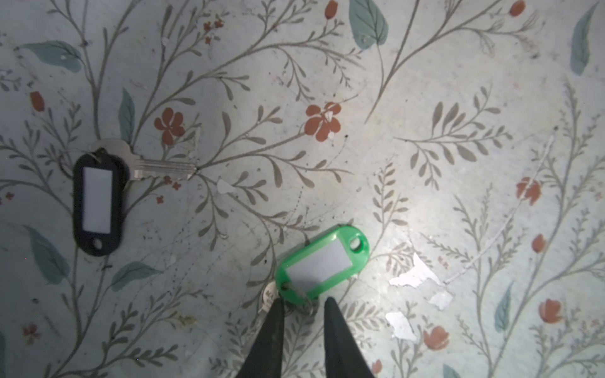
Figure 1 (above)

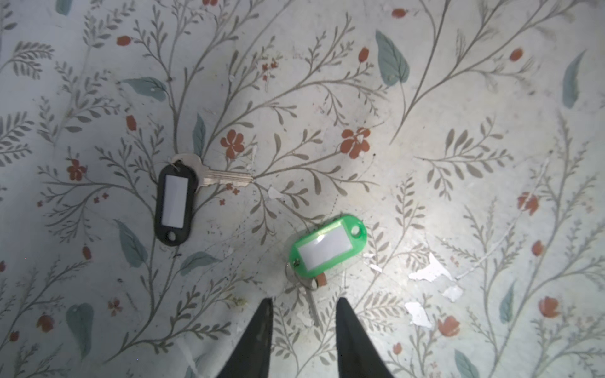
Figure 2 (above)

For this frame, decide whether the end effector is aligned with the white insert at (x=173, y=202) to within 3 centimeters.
no
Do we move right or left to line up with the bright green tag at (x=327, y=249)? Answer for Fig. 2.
right
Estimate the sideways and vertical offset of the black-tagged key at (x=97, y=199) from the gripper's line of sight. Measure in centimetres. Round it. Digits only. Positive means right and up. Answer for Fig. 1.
[-10, +4]
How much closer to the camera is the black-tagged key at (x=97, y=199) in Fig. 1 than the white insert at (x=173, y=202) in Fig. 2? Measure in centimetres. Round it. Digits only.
3
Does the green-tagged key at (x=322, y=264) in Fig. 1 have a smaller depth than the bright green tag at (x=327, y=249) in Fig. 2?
yes
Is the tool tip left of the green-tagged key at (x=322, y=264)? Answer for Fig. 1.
yes
